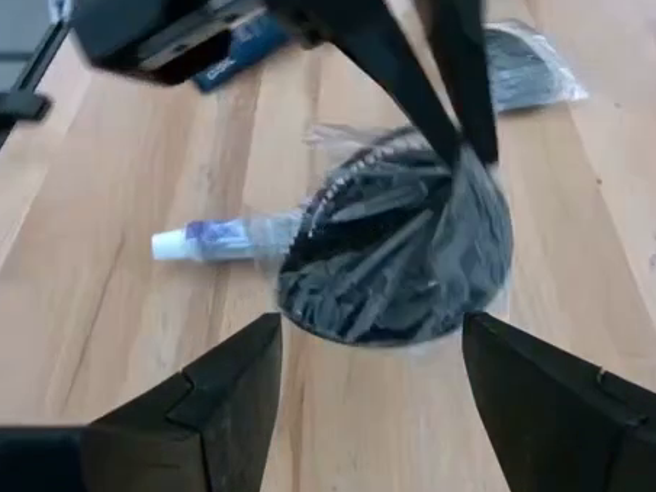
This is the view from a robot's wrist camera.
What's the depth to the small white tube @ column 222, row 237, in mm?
About 265 millimetres.
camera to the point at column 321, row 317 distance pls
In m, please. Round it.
About 0.13 metres.
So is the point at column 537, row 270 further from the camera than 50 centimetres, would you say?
No.
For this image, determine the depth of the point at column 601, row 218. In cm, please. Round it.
About 29 centimetres.
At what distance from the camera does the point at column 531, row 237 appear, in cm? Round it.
About 29 centimetres.
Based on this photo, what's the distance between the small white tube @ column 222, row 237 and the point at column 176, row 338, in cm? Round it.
About 6 centimetres.
